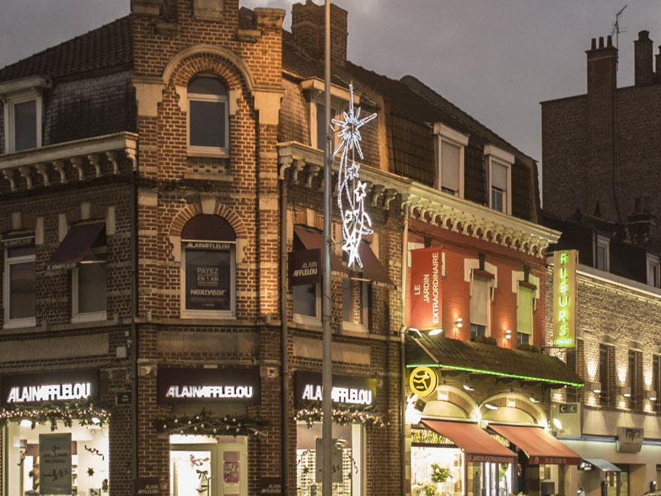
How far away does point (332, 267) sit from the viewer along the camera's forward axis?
27.8 m

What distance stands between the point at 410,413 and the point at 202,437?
18.2 feet

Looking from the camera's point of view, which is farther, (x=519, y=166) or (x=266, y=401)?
(x=519, y=166)

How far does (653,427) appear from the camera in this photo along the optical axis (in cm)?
4379

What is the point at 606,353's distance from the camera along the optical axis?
4107 cm

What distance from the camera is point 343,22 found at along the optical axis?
35670 millimetres

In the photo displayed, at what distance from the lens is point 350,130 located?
1159 inches

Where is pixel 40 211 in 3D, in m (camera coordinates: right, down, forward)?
(-5.72, -0.73, 29.82)

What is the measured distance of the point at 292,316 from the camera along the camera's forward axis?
29.0 m

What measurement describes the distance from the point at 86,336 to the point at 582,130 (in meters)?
36.3

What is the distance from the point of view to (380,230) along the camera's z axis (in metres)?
31.6

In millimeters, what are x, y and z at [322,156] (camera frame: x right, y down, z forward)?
(-153, -1824, 29420)

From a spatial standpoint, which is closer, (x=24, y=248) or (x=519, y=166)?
(x=24, y=248)

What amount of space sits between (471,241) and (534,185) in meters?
4.69

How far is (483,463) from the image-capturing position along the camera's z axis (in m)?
35.1

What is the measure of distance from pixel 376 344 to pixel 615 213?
30452mm

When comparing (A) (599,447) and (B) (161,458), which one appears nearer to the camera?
(B) (161,458)

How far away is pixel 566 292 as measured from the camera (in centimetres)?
3713

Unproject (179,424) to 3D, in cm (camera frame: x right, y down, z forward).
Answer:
(-280, 329, 2785)

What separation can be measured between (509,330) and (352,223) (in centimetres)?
789

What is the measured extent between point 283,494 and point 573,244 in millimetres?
16038
